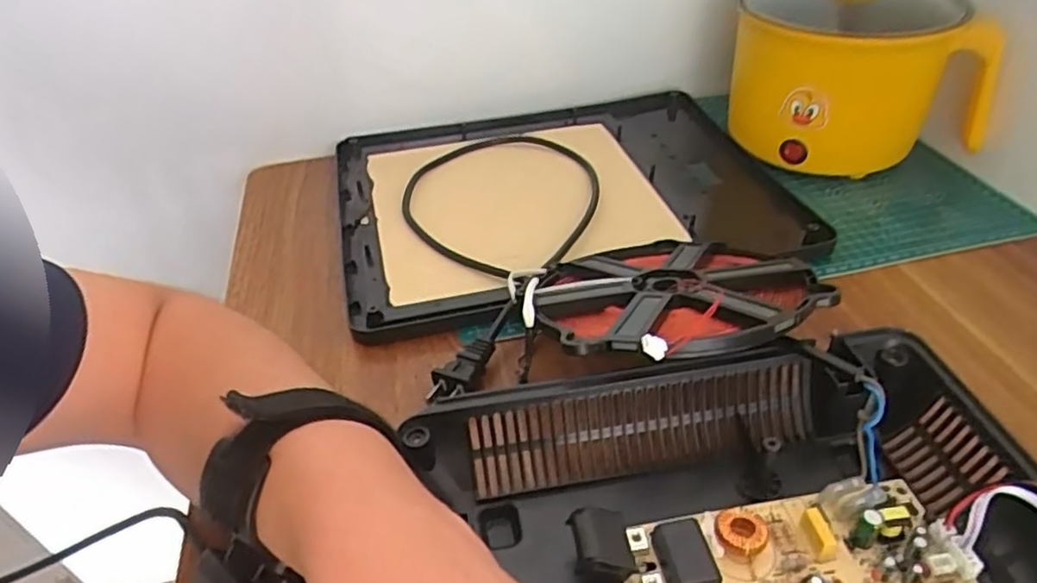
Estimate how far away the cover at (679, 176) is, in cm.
56.4
